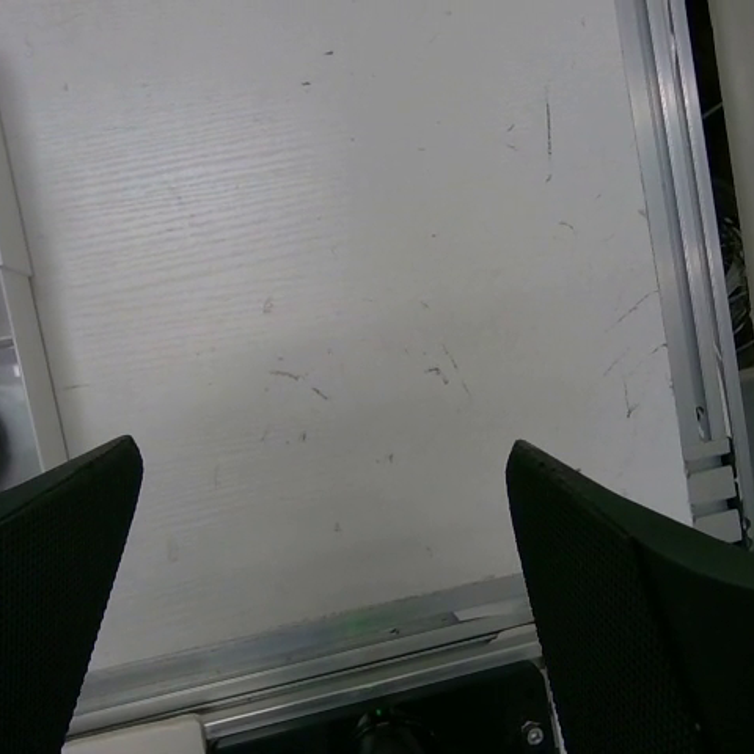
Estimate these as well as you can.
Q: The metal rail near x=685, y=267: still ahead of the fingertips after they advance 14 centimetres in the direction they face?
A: Yes.
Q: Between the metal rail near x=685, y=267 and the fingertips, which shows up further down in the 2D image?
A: The fingertips.
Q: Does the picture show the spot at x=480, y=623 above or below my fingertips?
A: Below.
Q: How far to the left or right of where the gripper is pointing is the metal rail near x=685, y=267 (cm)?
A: right: 22.6
